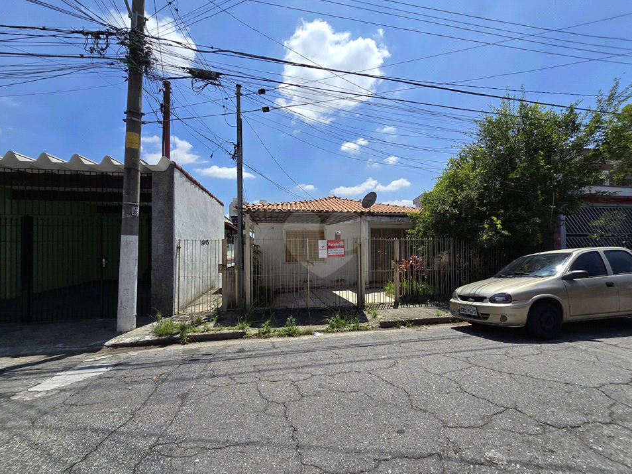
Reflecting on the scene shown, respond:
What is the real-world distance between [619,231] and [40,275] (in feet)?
68.5

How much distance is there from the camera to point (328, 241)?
8.27 m

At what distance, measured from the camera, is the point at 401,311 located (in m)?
7.69

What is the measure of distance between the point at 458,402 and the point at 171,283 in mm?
6833

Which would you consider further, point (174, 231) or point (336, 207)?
point (336, 207)

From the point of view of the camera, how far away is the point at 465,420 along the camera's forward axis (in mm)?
2634

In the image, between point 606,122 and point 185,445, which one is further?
point 606,122

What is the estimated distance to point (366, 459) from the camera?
219 centimetres

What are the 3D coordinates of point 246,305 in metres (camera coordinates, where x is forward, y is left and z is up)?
(7.64, 1.73, -1.73)

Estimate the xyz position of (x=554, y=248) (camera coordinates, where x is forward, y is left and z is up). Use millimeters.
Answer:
(10718, -8553, -447)

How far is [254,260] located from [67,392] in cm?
585

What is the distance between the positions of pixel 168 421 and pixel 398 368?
269 cm

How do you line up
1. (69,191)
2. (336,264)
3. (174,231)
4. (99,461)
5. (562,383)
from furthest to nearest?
(336,264)
(69,191)
(174,231)
(562,383)
(99,461)

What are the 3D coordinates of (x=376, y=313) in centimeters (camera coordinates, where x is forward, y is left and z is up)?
(738, -149, -187)

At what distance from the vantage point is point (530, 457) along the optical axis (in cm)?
214

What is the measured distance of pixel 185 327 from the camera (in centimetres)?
617

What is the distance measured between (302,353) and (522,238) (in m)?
7.01

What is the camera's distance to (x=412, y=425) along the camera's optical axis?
258cm

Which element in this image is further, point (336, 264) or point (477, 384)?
point (336, 264)

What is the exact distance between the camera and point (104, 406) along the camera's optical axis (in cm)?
318

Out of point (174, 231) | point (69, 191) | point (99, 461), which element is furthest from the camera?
point (69, 191)

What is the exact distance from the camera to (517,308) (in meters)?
4.95

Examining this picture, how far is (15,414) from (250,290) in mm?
4808
